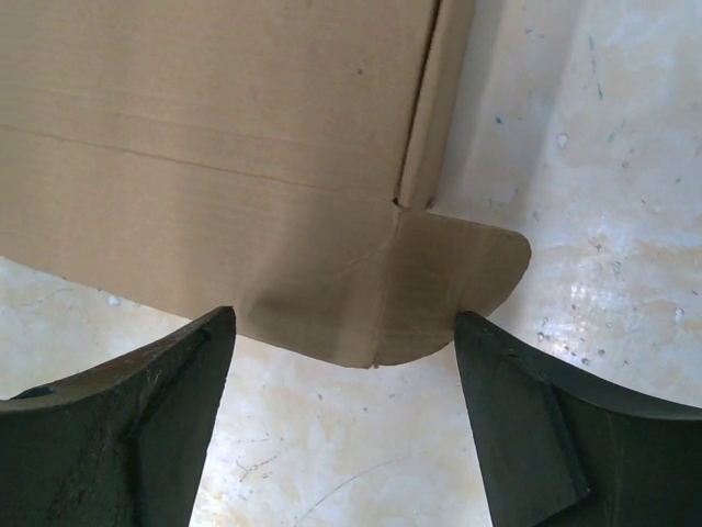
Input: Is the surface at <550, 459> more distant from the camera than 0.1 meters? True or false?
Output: False
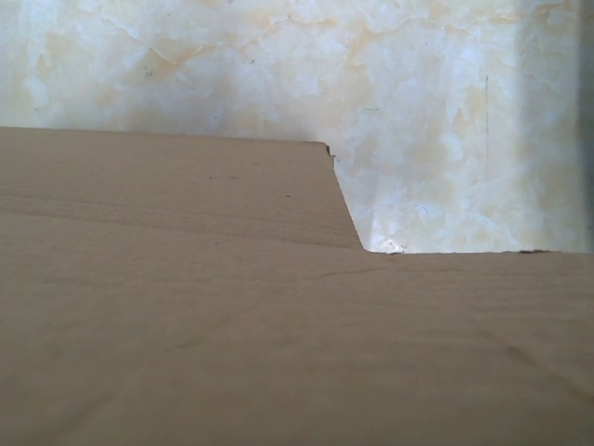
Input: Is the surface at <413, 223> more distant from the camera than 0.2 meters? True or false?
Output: True
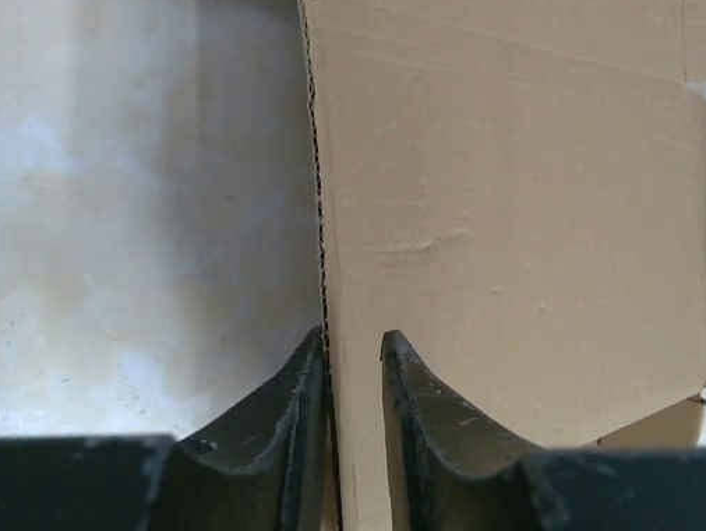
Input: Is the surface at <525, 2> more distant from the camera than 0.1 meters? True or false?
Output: True
